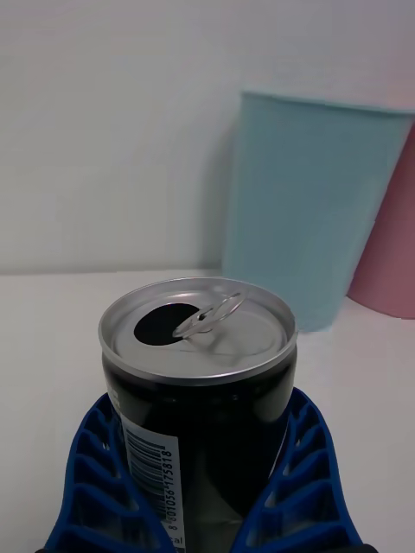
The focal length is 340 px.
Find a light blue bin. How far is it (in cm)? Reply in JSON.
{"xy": [304, 199], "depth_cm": 29.3}
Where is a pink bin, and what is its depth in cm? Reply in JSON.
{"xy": [385, 273], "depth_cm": 39.6}
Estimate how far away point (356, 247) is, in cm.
33.1
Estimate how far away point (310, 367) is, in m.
0.324
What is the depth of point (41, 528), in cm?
18.9
